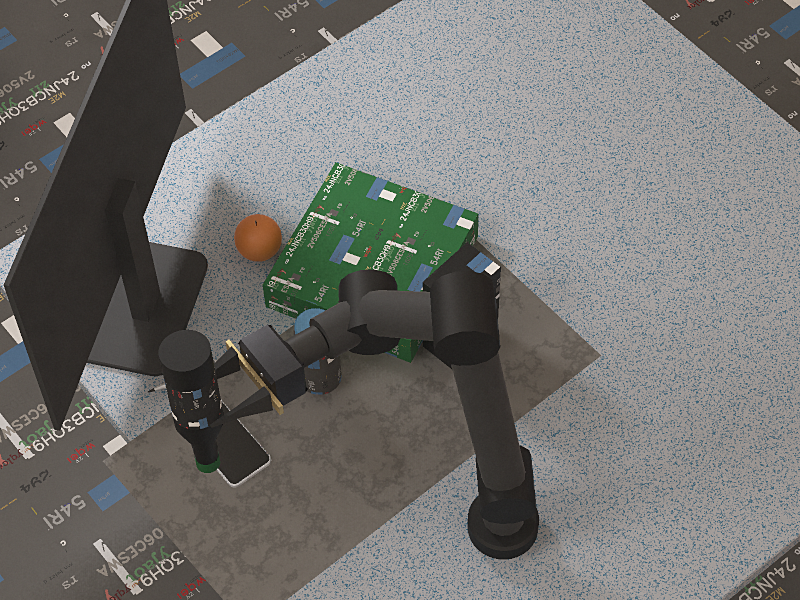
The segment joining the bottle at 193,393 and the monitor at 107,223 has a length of 1.5 feet.
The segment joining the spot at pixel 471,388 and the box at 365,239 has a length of 2.0 feet.
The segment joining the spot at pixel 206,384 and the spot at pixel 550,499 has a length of 2.0 feet.
